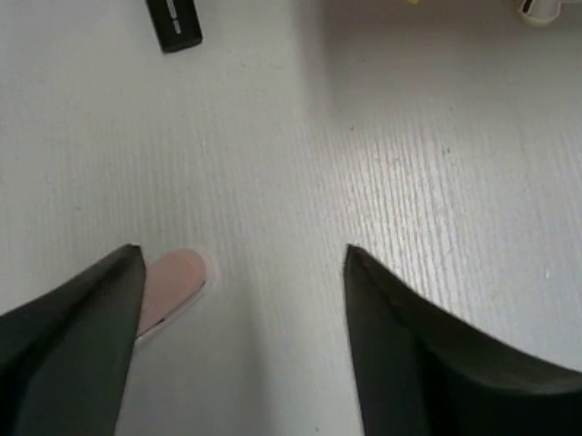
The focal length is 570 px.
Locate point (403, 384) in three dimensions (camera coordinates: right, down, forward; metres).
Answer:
(0.017, 0.025, 0.089)

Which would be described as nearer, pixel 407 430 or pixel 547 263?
pixel 407 430

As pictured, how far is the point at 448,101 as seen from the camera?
0.318 meters

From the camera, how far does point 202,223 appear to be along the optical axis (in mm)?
312

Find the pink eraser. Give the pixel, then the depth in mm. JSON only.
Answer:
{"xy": [177, 280], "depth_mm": 272}

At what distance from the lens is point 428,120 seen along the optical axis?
0.317 meters

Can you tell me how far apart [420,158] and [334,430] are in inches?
5.97

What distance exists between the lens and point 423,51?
321 millimetres

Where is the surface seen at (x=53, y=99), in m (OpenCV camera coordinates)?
(-0.137, -0.068, 0.321)

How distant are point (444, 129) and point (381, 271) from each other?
0.210 meters

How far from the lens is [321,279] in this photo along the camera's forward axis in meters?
0.309

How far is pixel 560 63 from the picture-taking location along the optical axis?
12.59 inches

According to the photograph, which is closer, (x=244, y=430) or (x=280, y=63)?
(x=244, y=430)

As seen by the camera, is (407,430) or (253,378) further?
(253,378)

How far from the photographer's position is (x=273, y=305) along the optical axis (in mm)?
307

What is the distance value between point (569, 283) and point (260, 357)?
168 mm

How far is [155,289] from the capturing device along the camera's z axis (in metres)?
0.272

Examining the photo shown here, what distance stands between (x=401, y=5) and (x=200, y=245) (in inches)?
7.00
